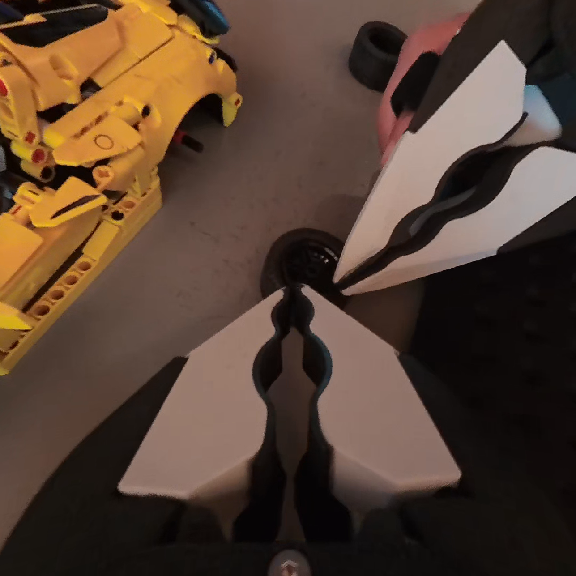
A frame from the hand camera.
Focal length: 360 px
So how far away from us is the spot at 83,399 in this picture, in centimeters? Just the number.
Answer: 13.9
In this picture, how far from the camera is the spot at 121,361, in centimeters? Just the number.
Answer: 14.8
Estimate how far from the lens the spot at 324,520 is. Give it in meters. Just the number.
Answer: 0.134
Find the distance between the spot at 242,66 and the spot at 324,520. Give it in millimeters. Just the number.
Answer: 269
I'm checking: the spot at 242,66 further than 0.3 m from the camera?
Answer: No
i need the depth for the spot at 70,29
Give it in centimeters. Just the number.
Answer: 14.7
